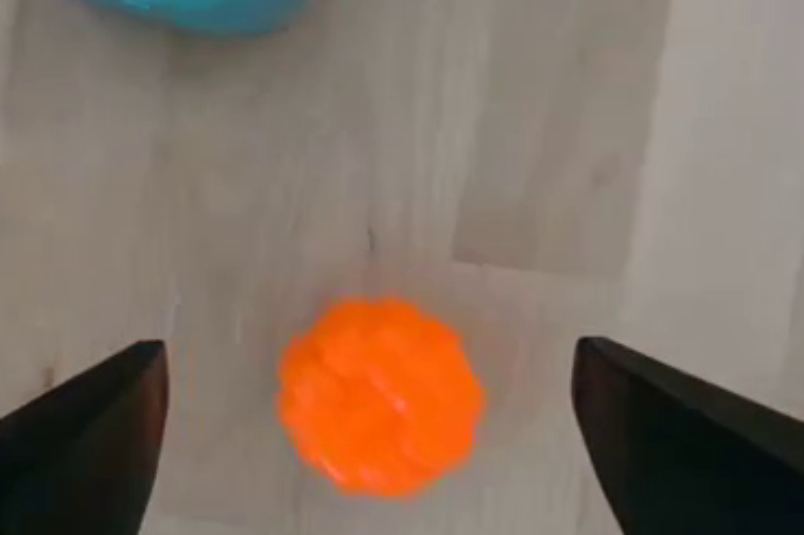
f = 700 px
Operator: Please say if the orange ribbed pumpkin-shaped toy ball @ (381, 399) is on the left or right of the tool.
Robot: The orange ribbed pumpkin-shaped toy ball @ (381, 399) is positioned to the gripper's right.
